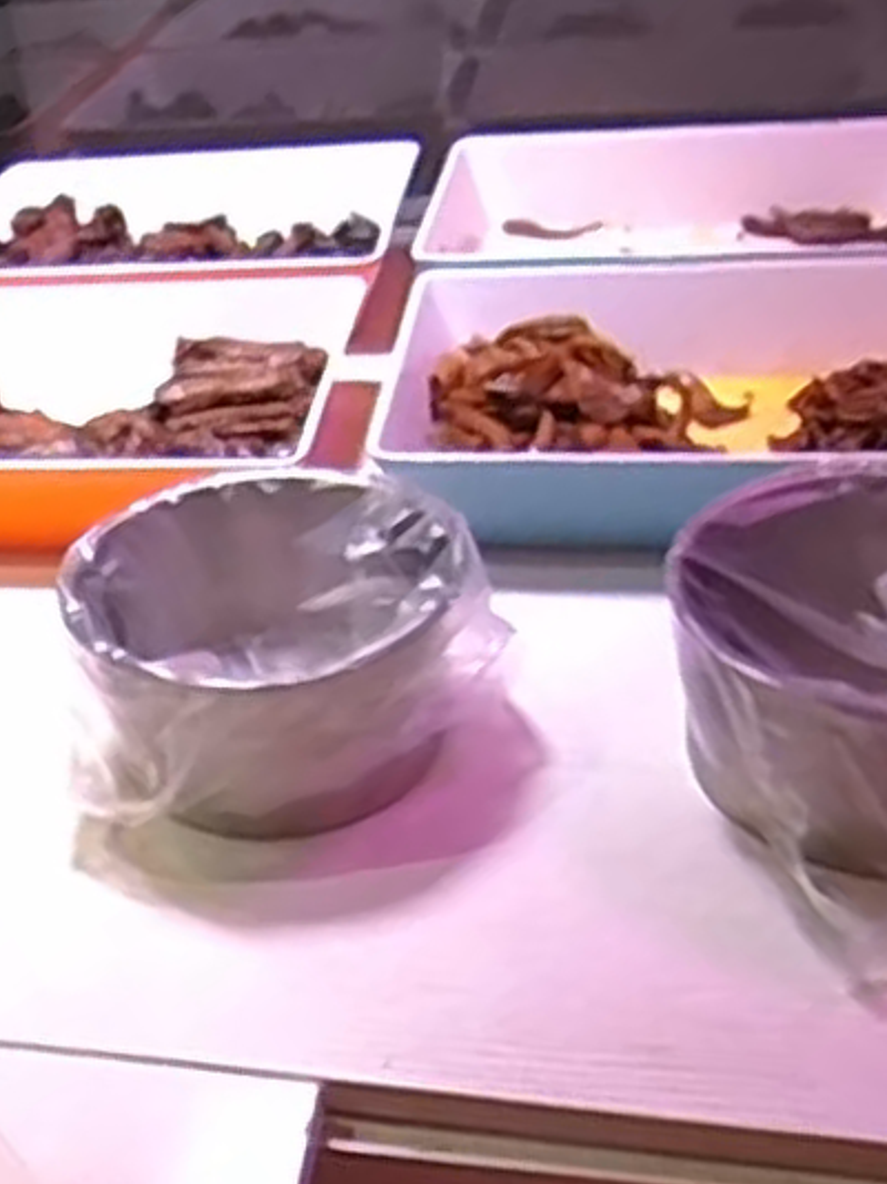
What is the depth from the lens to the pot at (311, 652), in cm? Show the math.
Edge pixels: (64, 629), (511, 632)
Actual size across the view ≈ 20.1 cm
Apparent size = √((511 - 64)² + (632 - 629)²) = 447 px
Focal length ≈ 1430 px
Distance = focal length × actual size / apparent size = 1430 × 20.1 / 447 = 64.3 cm
